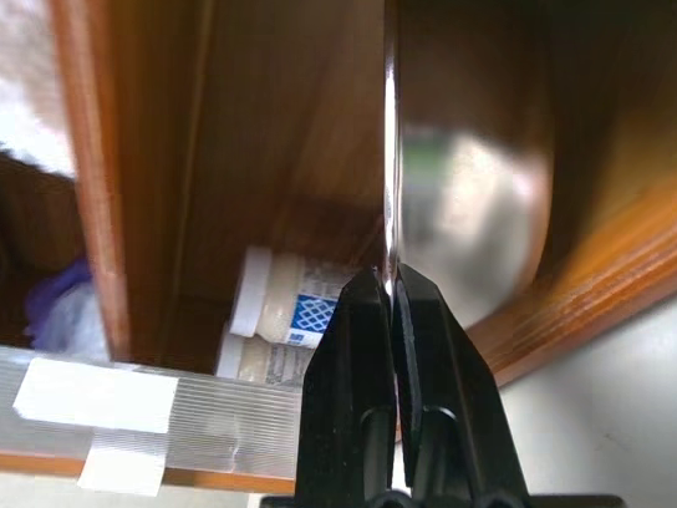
Depth of the white bottles at 281,314 from the viewer in meters? Round it. Answer in a sentence.
The white bottles at 281,314 lies at roughly 0.28 m from the camera.
does the camera sit more than 0.06 m from the surface at 610,451
Yes
Give the depth of the surface at 487,284 relative to the camera. (Unit: meters) Round it. Answer in a sentence.
The range from the camera to the surface at 487,284 is 0.13 m.
Could you figure out which of the surface at 106,310 and the surface at 479,374 is farther away? Answer in a sentence.
Of the surface at 106,310 and the surface at 479,374, the camera is farther from the surface at 106,310.
